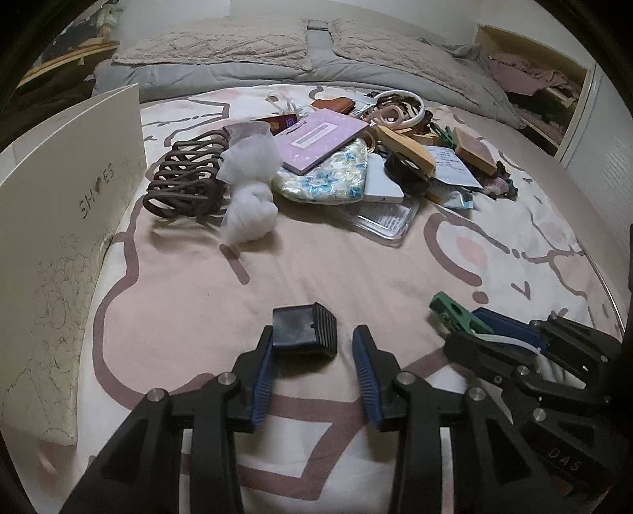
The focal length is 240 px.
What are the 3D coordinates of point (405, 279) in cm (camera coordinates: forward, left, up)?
(15.2, -6.0, -0.5)

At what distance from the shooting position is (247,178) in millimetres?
154

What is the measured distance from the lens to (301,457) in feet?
0.277

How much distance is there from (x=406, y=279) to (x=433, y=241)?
5.4 centimetres

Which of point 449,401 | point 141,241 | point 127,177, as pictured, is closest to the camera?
point 449,401

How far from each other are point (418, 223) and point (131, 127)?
0.973ft

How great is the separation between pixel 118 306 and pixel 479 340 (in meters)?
0.212

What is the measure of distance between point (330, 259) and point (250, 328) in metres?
0.067

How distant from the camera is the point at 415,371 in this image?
4.42 inches

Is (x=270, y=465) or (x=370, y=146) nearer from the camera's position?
(x=270, y=465)

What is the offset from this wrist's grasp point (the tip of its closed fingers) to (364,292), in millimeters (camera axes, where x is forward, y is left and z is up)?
(13, -30, 22)

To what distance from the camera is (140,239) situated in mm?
150

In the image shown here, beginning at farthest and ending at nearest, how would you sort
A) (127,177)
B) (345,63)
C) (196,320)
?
(345,63), (127,177), (196,320)

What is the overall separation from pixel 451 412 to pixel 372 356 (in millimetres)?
39

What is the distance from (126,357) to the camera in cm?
10.0

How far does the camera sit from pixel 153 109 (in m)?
0.332

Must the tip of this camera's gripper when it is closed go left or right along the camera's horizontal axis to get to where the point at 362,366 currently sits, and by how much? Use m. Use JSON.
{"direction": "right", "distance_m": 0.021}

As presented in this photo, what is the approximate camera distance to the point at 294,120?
9.19 inches

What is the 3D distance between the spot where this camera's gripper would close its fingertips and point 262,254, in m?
0.062

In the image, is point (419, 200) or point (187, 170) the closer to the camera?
point (187, 170)

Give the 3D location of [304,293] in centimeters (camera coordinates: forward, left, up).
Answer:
(14.0, 0.6, -1.3)

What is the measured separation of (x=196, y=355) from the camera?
0.111 meters

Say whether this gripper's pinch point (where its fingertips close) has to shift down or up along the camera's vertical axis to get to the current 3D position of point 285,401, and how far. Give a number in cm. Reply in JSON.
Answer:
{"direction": "down", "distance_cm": 2.6}

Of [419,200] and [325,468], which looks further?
[419,200]

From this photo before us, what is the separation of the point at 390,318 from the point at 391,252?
5.4 centimetres

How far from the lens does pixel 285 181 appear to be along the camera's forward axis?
17.2 centimetres

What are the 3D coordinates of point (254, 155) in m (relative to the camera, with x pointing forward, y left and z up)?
(0.152, 0.042, 0.081)
